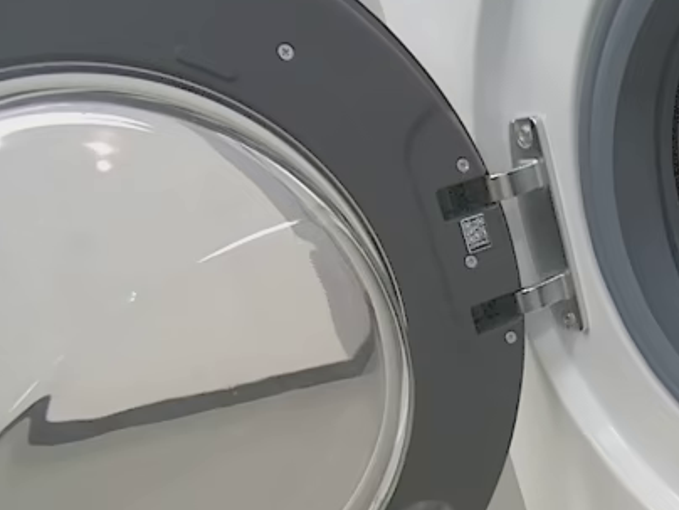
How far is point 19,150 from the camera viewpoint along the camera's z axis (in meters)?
0.414

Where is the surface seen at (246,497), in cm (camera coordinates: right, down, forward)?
(-4.9, 12.6, 44.0)

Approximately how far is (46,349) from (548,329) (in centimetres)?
27.9

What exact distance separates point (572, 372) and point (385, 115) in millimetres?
201

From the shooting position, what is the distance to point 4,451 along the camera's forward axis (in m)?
0.416

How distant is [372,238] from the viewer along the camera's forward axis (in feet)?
1.475

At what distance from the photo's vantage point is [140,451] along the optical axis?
0.425m

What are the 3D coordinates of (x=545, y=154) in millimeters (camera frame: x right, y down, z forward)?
(118, -60, 479)

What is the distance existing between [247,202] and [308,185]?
30 mm

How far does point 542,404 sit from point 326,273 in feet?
0.621

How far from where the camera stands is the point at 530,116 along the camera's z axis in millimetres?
477

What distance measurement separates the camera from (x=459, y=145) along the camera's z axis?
1.510ft

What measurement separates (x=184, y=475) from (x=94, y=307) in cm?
9.0

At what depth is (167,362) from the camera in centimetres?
42.7

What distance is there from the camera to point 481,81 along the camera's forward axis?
0.490 metres

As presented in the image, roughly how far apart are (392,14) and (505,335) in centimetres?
20.2

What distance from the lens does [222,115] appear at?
42.6 cm

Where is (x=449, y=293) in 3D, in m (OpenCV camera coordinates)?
(0.060, 0.021, 0.466)

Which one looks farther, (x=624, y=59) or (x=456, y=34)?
(x=456, y=34)
